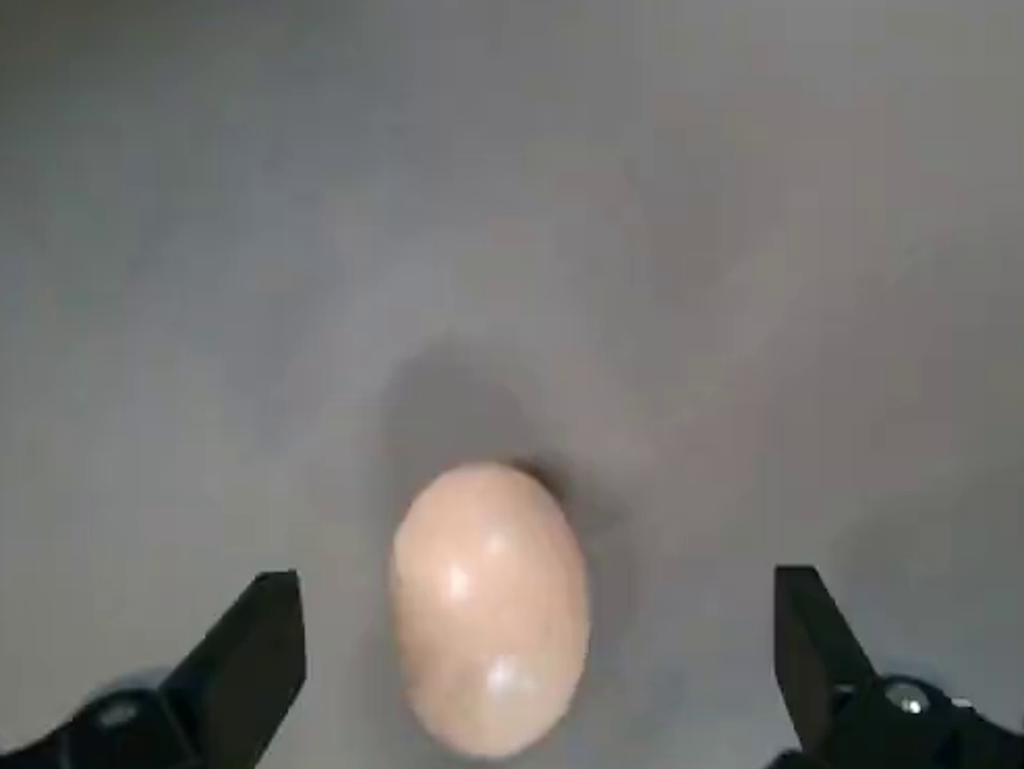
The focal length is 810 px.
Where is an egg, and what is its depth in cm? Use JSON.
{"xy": [492, 602], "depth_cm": 15.4}
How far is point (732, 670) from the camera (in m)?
0.193
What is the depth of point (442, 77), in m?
0.189
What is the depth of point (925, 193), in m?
0.196
